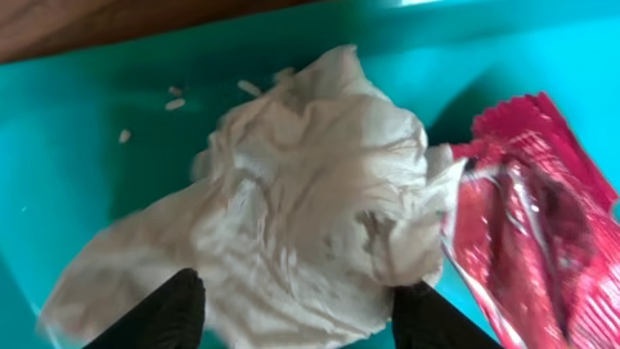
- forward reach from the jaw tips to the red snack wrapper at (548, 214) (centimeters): 1
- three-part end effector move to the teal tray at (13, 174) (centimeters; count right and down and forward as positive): [-8, -1, +4]
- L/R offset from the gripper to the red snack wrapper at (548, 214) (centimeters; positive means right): +6
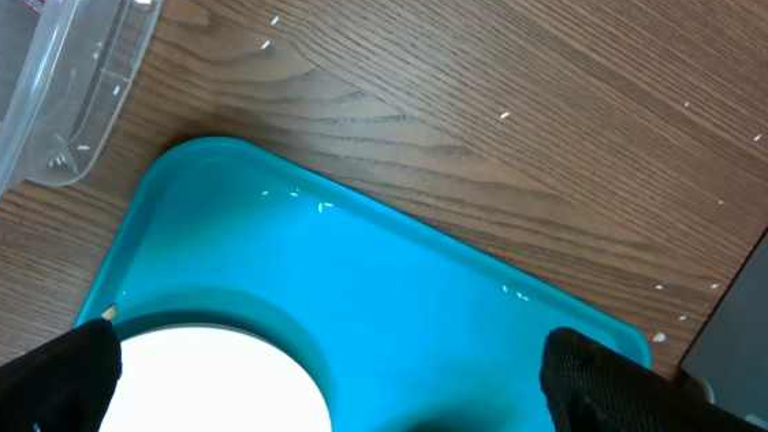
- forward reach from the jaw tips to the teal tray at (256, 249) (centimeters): 17
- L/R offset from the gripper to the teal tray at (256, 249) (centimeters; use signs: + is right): -5
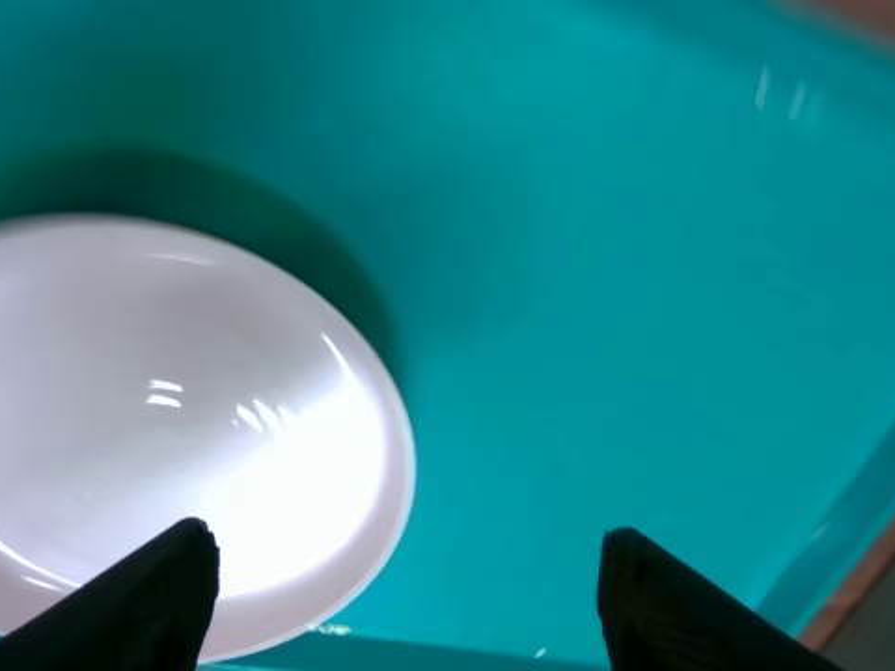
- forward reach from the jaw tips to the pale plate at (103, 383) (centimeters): 11
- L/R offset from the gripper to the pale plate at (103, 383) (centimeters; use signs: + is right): -11
